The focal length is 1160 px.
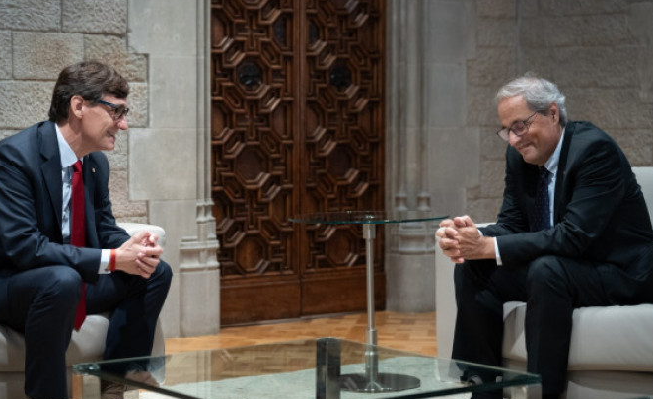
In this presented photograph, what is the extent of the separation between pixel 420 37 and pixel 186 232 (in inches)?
73.2

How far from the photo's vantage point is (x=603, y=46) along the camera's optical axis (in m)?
6.72

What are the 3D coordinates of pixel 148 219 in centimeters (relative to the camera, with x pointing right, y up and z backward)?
(-91, -10, -591)

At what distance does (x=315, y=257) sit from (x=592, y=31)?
6.85ft

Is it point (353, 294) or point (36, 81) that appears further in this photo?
point (353, 294)

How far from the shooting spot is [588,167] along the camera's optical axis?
3929 mm

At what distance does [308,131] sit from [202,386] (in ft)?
11.7

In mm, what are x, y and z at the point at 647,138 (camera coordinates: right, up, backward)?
(1809, 345, -6541)

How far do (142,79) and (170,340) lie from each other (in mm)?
1335

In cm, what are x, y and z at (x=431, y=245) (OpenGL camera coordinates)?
(62, -27, -680)

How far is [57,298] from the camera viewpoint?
11.9ft

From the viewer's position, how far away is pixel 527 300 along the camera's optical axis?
387 centimetres

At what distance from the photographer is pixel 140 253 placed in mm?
3885

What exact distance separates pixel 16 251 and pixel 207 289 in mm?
2323

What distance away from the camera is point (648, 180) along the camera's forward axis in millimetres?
4324

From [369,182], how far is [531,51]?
1299 millimetres

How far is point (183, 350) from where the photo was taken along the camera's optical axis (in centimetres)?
564

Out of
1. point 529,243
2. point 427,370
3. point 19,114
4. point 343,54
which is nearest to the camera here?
point 427,370

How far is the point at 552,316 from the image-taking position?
3703 millimetres

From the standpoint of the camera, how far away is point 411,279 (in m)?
6.76

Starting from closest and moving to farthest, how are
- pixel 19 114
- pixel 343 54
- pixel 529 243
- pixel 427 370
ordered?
pixel 427 370 < pixel 529 243 < pixel 19 114 < pixel 343 54

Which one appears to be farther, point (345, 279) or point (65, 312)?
point (345, 279)

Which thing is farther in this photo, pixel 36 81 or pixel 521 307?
pixel 36 81
